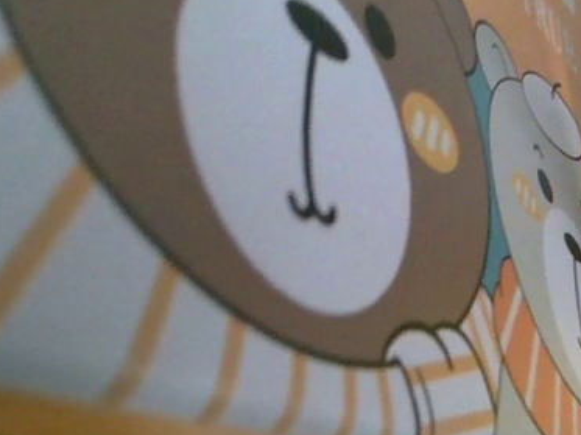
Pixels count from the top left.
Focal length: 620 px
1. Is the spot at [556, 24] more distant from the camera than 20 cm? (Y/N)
N
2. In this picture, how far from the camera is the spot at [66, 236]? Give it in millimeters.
32 mm
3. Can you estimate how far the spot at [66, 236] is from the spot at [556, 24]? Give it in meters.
0.091 m
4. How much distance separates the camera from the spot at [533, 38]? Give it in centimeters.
8.9 cm
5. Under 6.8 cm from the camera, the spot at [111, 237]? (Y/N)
Y
